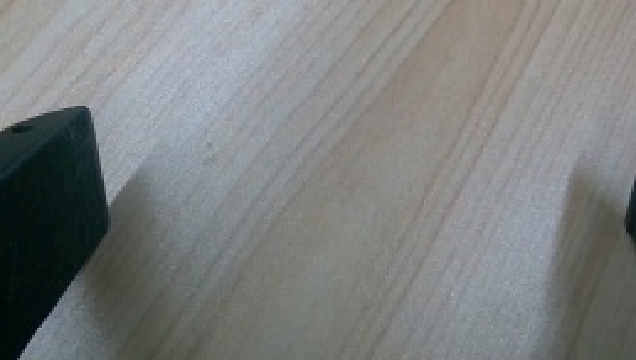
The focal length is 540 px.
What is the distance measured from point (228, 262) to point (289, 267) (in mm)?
11

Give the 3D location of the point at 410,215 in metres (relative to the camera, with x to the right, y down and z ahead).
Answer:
(0.017, 0.006, 0.096)

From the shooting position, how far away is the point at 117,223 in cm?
9.7

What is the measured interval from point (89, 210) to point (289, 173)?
0.113 feet

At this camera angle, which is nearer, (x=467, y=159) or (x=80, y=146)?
(x=80, y=146)

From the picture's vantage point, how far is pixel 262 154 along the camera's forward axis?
10.0 cm

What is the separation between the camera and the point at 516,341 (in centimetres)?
9.0

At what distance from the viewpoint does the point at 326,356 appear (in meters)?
0.089

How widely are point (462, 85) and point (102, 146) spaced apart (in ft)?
0.231

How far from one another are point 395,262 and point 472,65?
0.043 metres

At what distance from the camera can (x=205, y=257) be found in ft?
0.310

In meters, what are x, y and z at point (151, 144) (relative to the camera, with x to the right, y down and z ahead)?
(-0.031, -0.007, 0.101)

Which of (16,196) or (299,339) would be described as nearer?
(16,196)

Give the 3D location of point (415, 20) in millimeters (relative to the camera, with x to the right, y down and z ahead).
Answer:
(20, -33, 109)

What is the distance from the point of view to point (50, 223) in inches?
2.81

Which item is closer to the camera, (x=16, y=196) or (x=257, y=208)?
(x=16, y=196)

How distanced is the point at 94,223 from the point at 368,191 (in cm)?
4.6

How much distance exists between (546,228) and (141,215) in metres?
0.072

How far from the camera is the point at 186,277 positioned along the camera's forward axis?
94 mm

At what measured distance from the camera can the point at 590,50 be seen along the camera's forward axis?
0.106 metres

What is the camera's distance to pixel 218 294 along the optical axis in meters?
0.093
